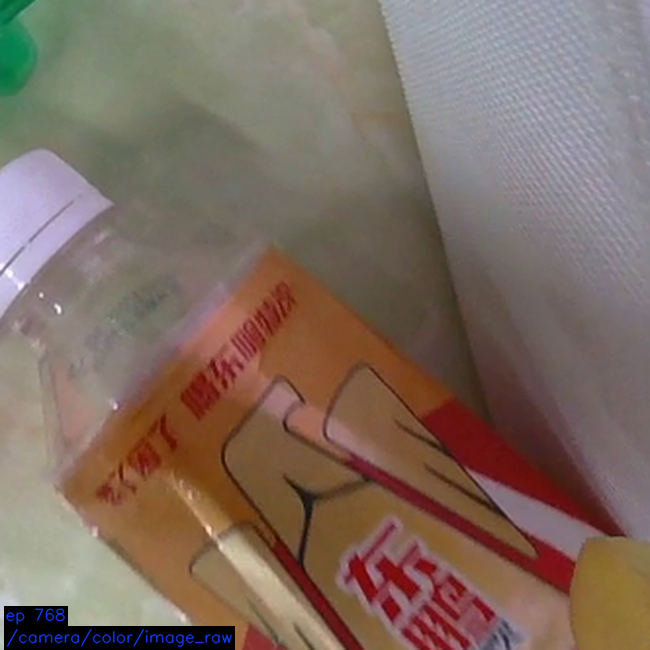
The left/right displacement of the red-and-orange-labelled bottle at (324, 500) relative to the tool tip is 12 millimetres right.
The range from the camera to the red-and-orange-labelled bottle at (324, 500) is 110 millimetres.
